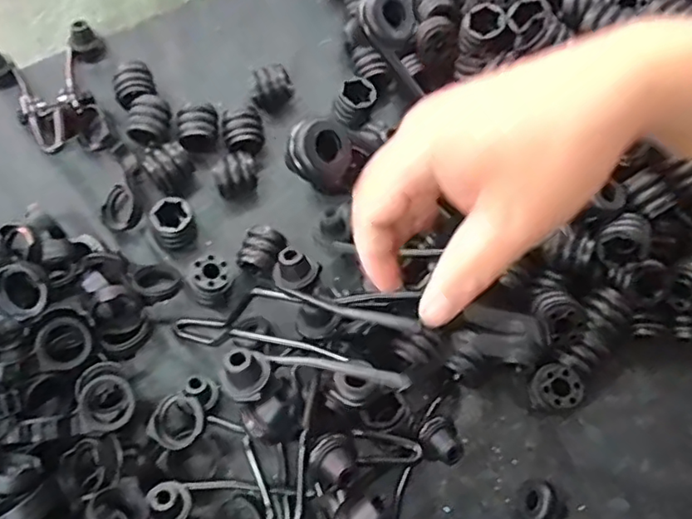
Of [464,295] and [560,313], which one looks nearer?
[464,295]

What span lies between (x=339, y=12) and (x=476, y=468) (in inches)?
18.19

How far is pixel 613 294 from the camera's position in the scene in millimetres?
488

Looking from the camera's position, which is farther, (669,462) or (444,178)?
(669,462)

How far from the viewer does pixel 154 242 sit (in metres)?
0.52

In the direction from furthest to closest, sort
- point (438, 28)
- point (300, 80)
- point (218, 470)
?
point (300, 80) > point (438, 28) > point (218, 470)

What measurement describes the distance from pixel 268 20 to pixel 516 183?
1.465 feet

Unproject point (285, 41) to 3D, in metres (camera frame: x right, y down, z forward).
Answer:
(-0.063, -0.225, 0.598)

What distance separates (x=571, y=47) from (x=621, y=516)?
0.40 metres

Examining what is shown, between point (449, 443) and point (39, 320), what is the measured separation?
12.89 inches

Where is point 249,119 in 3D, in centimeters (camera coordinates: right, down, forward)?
(-9.0, -13.1, 54.0)

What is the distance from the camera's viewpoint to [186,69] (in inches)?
23.15

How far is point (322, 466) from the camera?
1.249ft

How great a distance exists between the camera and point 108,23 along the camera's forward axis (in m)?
0.61

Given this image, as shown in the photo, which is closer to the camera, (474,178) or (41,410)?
(474,178)

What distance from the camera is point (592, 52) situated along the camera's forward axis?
0.799 ft

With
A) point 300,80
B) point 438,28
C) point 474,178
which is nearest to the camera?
point 474,178

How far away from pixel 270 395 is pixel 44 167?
0.33m

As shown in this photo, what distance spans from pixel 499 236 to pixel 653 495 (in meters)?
0.36

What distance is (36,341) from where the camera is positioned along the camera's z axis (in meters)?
0.44

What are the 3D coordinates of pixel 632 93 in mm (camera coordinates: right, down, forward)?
(108, -63, 225)

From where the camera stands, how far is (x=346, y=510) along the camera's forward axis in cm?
34.3

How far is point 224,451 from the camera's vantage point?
1.523 ft
